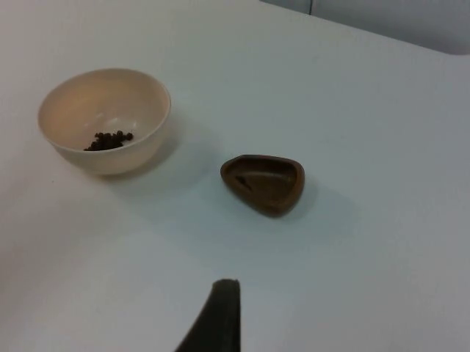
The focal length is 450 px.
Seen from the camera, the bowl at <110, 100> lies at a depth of 56.3cm.
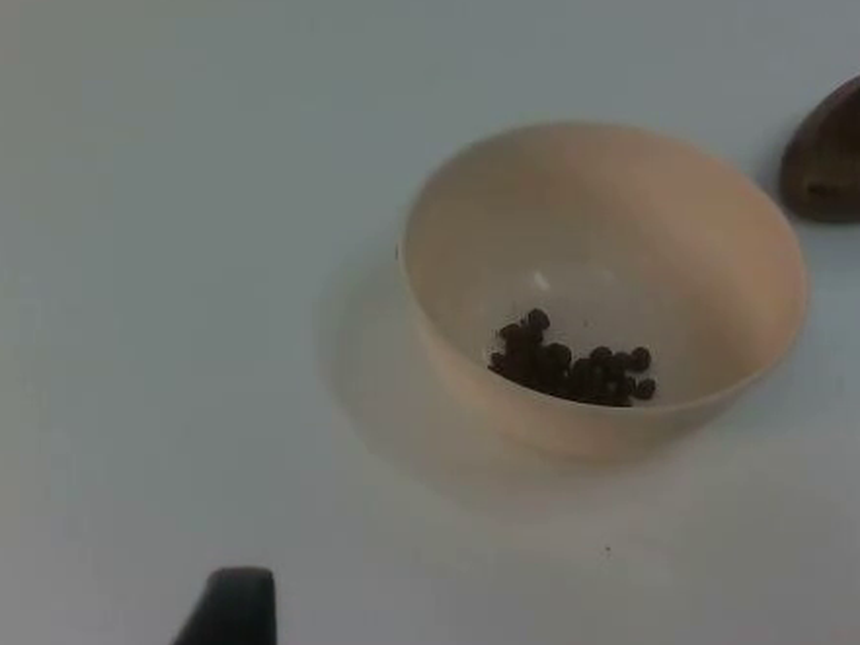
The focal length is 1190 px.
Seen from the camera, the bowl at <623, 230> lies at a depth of 50.3cm.
